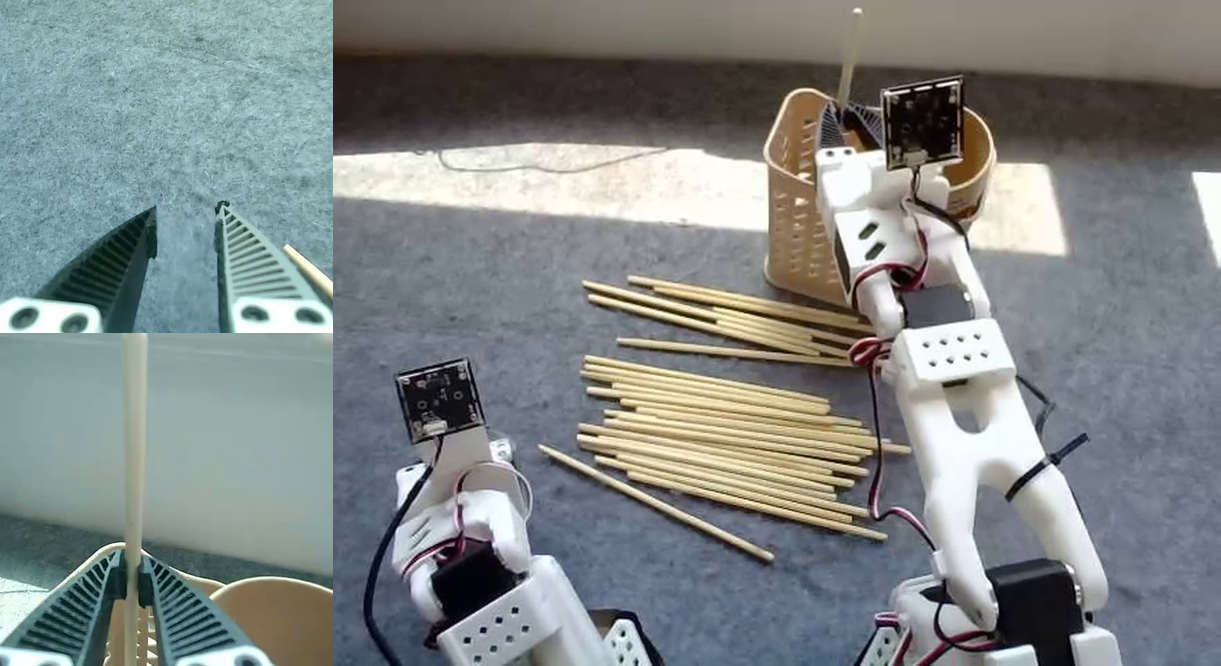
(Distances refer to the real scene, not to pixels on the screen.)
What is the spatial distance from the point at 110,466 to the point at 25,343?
0.158 metres

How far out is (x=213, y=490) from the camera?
370 millimetres

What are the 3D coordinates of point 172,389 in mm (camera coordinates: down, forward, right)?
(-111, 315, 6)

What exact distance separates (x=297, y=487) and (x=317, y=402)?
9.1cm

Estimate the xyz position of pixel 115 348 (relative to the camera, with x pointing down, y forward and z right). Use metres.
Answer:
(-0.146, 0.302, -0.049)

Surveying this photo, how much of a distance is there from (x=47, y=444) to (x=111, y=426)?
93 mm

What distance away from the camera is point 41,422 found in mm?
370

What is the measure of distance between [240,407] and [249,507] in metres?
0.120

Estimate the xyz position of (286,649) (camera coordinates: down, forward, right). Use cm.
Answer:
(6.7, 14.2, 5.3)

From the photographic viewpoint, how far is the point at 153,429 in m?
0.345

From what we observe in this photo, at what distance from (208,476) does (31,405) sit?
0.222 m

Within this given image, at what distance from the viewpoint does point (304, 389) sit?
0.945 ft

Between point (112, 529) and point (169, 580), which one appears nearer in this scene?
point (169, 580)

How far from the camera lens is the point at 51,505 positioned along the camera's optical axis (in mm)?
439

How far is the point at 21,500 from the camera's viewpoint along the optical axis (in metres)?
0.447

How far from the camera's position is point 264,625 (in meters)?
0.142

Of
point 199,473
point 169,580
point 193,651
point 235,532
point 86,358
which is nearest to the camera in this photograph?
point 193,651

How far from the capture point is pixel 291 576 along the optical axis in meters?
0.394

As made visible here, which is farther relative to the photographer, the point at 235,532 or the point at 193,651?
the point at 235,532

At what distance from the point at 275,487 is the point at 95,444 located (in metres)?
0.212

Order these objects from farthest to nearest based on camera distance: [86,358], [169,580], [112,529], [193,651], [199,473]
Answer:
[112,529]
[199,473]
[86,358]
[169,580]
[193,651]

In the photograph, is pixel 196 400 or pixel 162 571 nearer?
pixel 162 571

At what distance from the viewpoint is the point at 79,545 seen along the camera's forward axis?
1.354ft
